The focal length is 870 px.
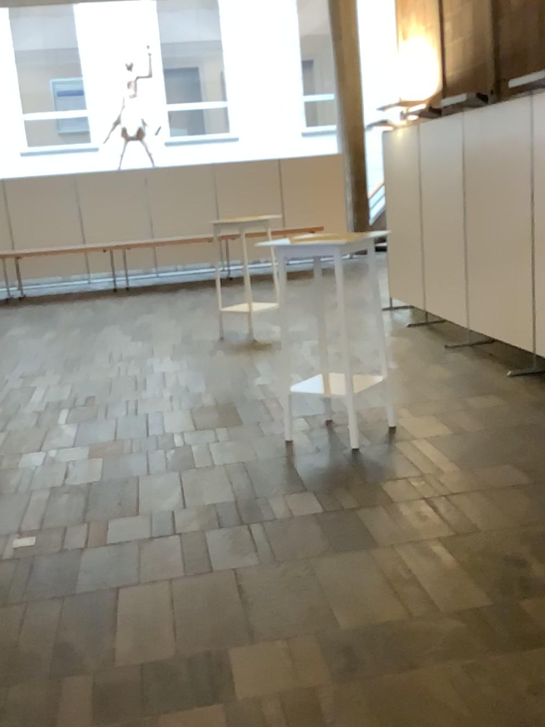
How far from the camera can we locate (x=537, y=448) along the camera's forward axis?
14.9 feet

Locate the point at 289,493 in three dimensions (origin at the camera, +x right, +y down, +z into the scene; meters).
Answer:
(0.09, 0.64, 4.29)

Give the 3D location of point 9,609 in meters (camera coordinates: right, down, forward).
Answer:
(-1.00, 0.94, 3.33)

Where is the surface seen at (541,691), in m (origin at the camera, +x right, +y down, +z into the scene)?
(0.78, 0.95, 2.49)

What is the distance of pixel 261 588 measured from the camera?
3310 millimetres

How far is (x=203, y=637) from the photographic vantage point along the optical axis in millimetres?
2978

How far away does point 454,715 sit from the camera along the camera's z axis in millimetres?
2422

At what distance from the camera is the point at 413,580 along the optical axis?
128 inches

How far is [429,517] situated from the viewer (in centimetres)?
381

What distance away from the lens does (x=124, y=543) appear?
3.86 meters

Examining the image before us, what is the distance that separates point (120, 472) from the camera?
15.7 feet

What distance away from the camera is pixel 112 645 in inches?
117
